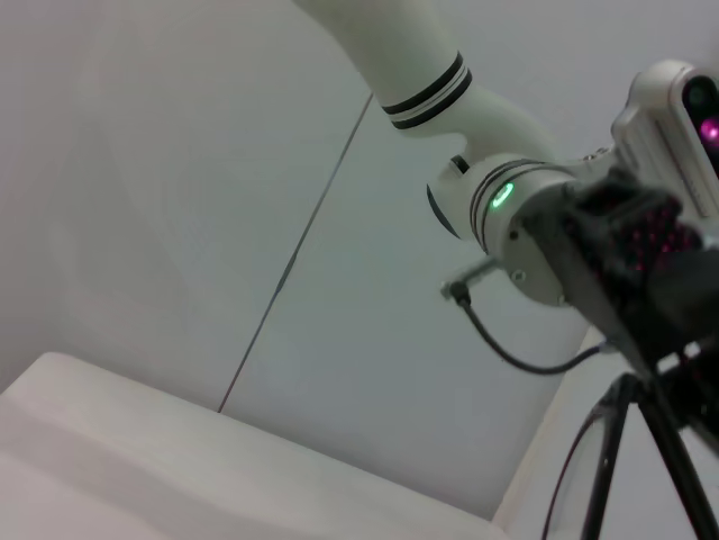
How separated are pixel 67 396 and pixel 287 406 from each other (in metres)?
0.258

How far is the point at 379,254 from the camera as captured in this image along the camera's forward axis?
0.807 meters

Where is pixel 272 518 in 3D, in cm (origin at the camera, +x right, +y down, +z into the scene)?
(-8.0, 20.6, 57.5)

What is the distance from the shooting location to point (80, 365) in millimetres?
724

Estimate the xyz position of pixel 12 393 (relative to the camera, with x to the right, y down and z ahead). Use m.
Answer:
(-0.302, 0.103, 0.586)

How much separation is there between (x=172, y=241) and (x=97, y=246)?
7.8 centimetres

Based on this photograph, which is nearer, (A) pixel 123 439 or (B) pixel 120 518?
(B) pixel 120 518

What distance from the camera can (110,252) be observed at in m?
0.742

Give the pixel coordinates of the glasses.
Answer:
(607, 444)

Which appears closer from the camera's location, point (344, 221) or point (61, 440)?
point (61, 440)

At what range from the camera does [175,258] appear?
2.484 ft

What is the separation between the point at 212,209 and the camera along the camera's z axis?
0.758 metres

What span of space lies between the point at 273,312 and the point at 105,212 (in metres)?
0.212

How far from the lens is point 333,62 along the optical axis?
761 mm

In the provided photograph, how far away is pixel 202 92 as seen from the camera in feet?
2.414

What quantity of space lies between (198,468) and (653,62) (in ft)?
2.303

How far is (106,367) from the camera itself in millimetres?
758

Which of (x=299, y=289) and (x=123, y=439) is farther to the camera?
(x=299, y=289)
